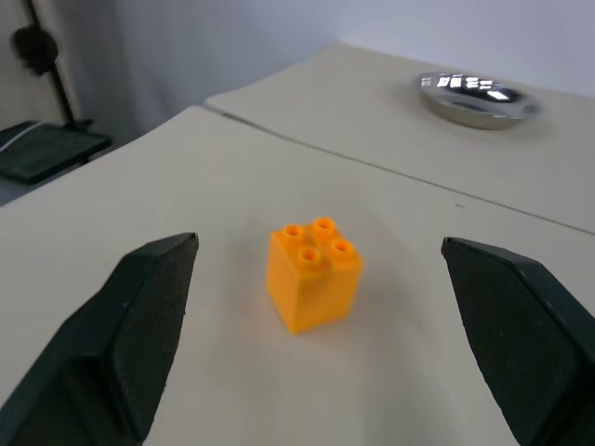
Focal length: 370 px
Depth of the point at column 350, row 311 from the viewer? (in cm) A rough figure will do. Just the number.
18
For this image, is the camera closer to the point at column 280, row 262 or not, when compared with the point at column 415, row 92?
Yes
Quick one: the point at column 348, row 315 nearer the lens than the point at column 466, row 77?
Yes
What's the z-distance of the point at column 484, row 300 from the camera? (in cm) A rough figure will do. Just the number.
8
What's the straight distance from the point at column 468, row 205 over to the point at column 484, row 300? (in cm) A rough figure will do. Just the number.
22
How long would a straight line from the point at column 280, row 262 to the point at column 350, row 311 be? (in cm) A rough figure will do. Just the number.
5
